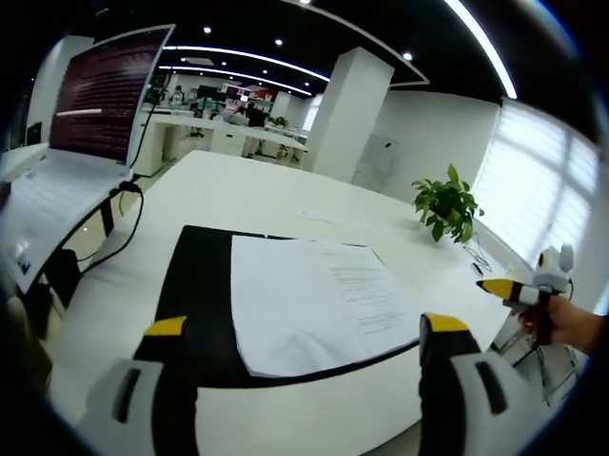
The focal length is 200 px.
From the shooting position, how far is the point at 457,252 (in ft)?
2.892

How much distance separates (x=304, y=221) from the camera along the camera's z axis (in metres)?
0.570

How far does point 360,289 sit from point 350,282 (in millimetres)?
24

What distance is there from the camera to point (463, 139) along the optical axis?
1.938 m

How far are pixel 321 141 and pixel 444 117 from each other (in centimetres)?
206.4

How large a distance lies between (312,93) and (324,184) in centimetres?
667.8

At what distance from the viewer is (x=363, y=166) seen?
3.830 meters

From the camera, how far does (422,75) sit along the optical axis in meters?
2.126

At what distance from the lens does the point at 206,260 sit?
0.316m

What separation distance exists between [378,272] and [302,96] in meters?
7.495

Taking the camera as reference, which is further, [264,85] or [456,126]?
[264,85]

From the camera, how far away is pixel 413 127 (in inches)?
109.77

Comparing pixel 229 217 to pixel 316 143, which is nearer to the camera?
pixel 229 217

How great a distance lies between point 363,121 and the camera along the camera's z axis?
267.1 centimetres

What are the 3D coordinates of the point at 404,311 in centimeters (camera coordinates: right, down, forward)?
(19.9, 17.0, 34.5)

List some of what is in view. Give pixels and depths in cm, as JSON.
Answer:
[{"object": "folder", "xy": [195, 286], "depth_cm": 26.2}, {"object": "potted plant", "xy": [446, 203], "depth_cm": 76.5}]

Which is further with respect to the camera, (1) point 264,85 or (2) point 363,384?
(1) point 264,85

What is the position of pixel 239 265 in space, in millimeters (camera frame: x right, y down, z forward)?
(-118, 67, 335)
